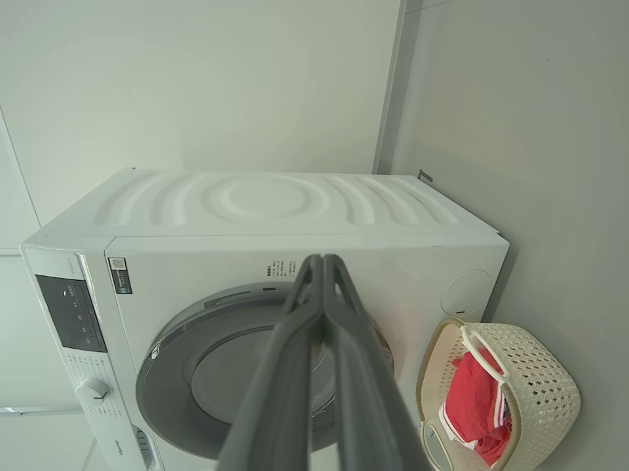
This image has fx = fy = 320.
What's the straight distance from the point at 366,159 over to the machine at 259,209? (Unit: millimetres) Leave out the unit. 562
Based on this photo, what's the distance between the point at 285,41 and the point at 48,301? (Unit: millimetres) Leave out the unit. 853
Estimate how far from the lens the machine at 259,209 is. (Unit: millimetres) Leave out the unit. 677
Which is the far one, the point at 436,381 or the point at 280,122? point at 280,122
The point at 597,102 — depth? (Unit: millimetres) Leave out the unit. 454
